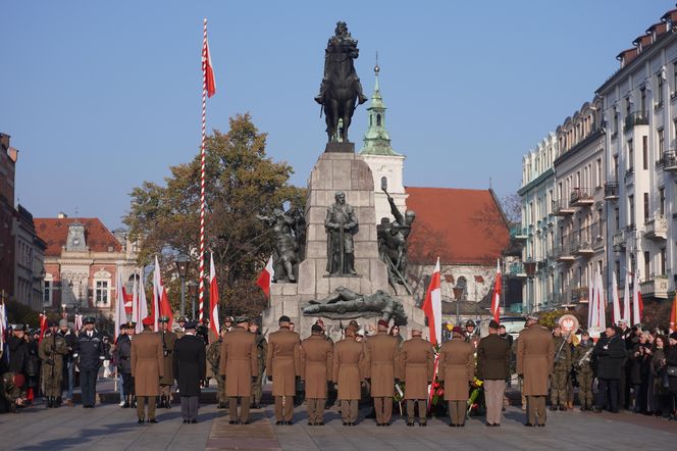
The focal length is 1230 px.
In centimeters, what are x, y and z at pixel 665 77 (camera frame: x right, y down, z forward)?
(1510, -686, 5684)

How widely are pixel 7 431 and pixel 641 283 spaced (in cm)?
4592

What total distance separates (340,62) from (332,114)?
1.29 meters

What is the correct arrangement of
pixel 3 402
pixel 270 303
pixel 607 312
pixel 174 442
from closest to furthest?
pixel 174 442, pixel 3 402, pixel 270 303, pixel 607 312

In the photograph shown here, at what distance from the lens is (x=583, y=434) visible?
17938 millimetres

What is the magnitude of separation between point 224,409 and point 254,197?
124 ft

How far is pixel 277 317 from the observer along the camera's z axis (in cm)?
2820

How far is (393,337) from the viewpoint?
20.1 meters

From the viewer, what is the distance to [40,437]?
17.2 m

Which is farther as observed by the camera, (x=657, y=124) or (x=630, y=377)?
(x=657, y=124)

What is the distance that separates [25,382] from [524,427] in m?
10.9

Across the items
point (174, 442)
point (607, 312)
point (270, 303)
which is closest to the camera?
point (174, 442)

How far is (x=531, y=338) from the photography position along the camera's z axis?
1962 centimetres

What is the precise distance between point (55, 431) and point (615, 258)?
52.1m

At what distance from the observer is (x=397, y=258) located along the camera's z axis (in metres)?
29.8

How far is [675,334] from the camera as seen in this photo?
21.5m

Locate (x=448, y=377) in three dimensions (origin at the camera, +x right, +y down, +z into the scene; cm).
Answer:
(173, 239, 1941)

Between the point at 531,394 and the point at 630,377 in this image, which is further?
the point at 630,377

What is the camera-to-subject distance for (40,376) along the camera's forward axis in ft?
93.8

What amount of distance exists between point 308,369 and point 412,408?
175 centimetres

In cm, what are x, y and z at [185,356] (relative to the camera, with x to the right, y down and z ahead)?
(-244, 208, 1953)

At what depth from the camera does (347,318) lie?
27.7 metres

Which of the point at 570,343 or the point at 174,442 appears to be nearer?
the point at 174,442
